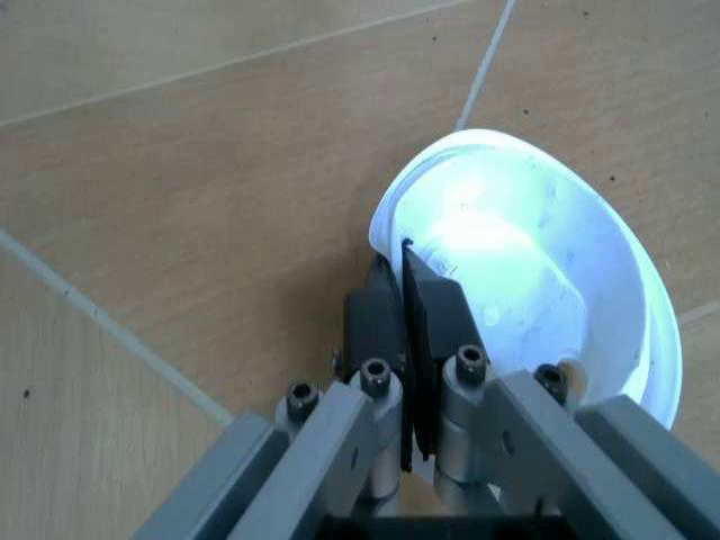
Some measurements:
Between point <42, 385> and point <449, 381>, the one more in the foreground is point <449, 381>.
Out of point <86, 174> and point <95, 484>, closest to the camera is point <95, 484>.
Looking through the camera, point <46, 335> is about 5.1 inches away.
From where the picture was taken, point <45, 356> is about 5.0 inches away.
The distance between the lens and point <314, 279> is 5.4 inches.
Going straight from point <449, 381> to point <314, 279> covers 2.5 inches.
